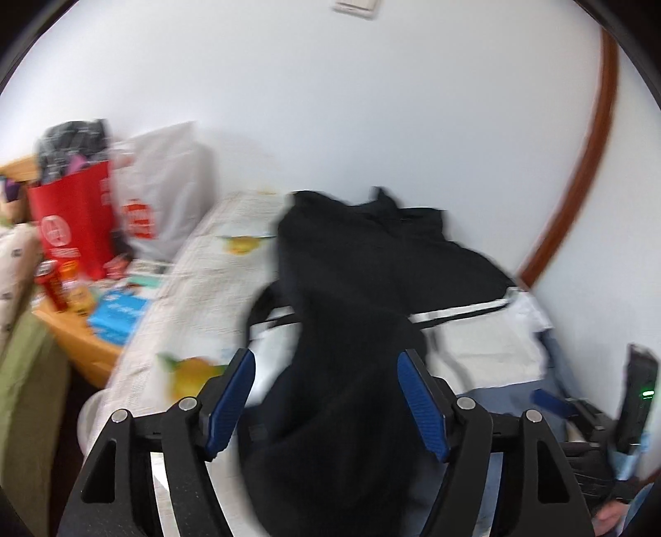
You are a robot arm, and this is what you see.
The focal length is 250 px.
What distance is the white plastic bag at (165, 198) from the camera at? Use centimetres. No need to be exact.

42 centimetres

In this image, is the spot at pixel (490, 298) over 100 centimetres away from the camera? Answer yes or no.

no

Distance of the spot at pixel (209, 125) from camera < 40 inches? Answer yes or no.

yes

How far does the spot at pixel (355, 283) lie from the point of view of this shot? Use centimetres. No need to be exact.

38 centimetres

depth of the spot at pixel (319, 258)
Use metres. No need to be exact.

0.39 metres

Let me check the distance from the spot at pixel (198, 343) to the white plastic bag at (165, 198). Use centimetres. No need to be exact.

36 centimetres

